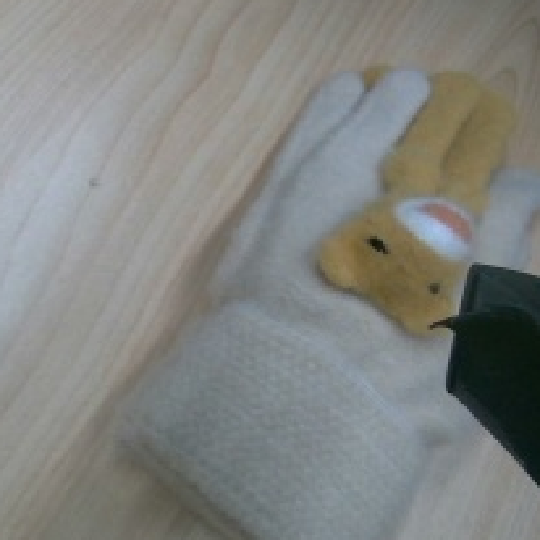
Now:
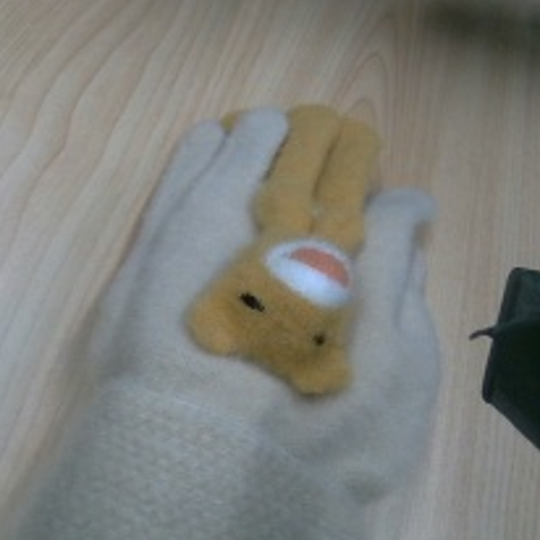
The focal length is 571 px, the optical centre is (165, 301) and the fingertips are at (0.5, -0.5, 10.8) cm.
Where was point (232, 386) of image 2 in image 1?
[342, 324]
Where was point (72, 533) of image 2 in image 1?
[190, 418]
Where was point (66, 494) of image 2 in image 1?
[188, 387]
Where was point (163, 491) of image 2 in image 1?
[269, 400]
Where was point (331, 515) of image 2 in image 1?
[400, 448]
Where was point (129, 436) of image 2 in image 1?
[247, 352]
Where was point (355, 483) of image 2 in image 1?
[425, 428]
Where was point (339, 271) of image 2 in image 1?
[464, 229]
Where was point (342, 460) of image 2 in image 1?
[419, 406]
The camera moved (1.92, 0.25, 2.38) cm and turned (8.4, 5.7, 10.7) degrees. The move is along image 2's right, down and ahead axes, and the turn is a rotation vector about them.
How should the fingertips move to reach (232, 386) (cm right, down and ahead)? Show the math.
In image 1: (342, 324)
Lens distortion: small
Without the rotation = (342, 324) rotated by (-8.4, -5.7, -10.7) degrees = (292, 379)
Disparity in x = 292 - 232 = 60 px
Pixels from centre = 292 - 165 = 127 px
Depth = (focal length * move right - pixels from centre * move ahead) / disparity = (571 * 1.92 - 127 * 2.38) / 60 = (1096.32 - 302.26) / 60 = 794.06 / 60 = 13.2 cm
Right of the camera = (x - centre x) * depth / focal length = (232 - 165) * 13.2 / 571 = 1.5 cm
Down from the camera = (y - centre y) * depth / focal length = (386 - 301) * 13.2 / 571 = 2.0 cm
From the fingertips = (right, down, depth) - fingertips = (1.5, 2.0, 13.2) - (0.5, -0.5, 10.8) = (1.0, 2.5, 2.4) cm
Between the fingers? no
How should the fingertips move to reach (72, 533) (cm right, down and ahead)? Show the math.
In image 1: (190, 418)
Lens distortion: small
Without the rotation = (190, 418) rotated by (-8.4, -5.7, -10.7) degrees = (163, 506)
Disparity in x = 163 - 72 = 91 px
Pixels from centre = 163 - 165 = -2 px
Depth = (focal length * move right - pixels from centre * move ahead) / disparity = (571 * 1.92 - (-2) * 2.38) / 91 = (1096.32 - (-4.76)) / 91 = 1101.08 / 91 = 12.1 cm
Right of the camera = (x - centre x) * depth / focal length = (72 - 165) * 12.1 / 571 = -2.0 cm
Down from the camera = (y - centre y) * depth / focal length = (533 - 301) * 12.1 / 571 = 4.9 cm
From the fingertips = (right, down, depth) - fingertips = (-2.0, 4.9, 12.1) - (0.5, -0.5, 10.8) = (-2.5, 5.4, 1.3) cm
Between the fingers? no
